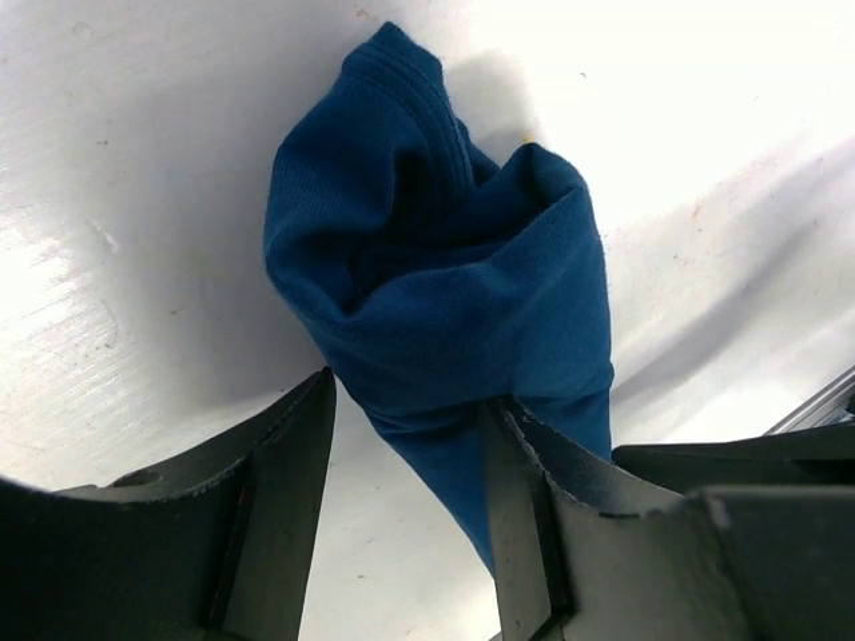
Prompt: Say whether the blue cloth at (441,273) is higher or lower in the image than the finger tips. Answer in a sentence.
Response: In the image, the blue cloth at (441,273) appears higher than the finger tips.

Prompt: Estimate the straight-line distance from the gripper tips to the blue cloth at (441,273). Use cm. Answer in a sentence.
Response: Distance from the claw tips to the blue cloth at (441,273) is estimated at 4.5 centimeters.

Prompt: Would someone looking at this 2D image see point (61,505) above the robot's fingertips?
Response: No.

